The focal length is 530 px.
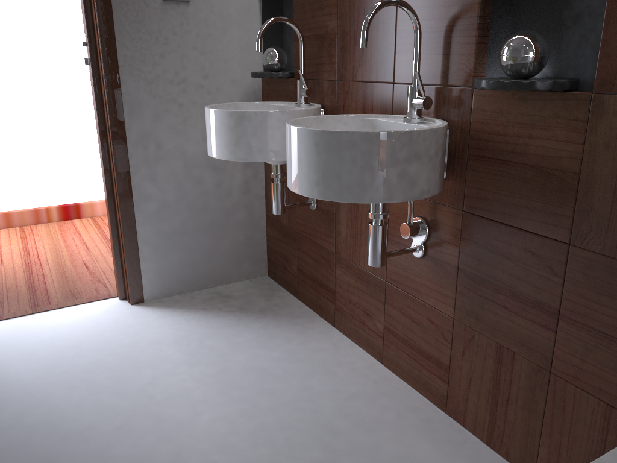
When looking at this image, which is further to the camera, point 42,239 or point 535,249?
point 42,239

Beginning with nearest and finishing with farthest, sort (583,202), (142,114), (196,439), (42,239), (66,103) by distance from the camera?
1. (583,202)
2. (196,439)
3. (142,114)
4. (42,239)
5. (66,103)

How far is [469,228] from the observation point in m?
1.41

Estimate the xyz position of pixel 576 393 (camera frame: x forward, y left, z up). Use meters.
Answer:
(1.20, -0.60, -0.36)

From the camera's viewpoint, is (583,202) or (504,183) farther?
(504,183)

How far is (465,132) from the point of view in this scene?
4.49 feet

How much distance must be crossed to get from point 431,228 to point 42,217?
9.51ft

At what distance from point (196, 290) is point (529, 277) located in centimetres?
162

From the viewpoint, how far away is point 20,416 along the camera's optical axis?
5.30 ft

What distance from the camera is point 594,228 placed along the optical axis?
43.4 inches

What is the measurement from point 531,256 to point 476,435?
58cm

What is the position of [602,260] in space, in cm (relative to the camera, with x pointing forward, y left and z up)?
(110, -60, -6)

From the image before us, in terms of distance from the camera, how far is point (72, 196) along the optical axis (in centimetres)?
360

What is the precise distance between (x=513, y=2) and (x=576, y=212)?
56 cm

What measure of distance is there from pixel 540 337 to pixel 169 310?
1.55m

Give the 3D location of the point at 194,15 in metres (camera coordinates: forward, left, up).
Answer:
(2.17, 0.46, 0.87)

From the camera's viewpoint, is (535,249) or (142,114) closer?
(535,249)

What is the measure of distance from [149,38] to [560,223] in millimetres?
1679

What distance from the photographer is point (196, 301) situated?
2383 millimetres

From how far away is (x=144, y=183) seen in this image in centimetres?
224

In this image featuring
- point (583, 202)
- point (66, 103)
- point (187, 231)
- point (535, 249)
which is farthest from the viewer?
point (66, 103)

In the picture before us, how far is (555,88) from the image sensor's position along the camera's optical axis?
1094mm

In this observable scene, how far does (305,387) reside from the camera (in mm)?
1748
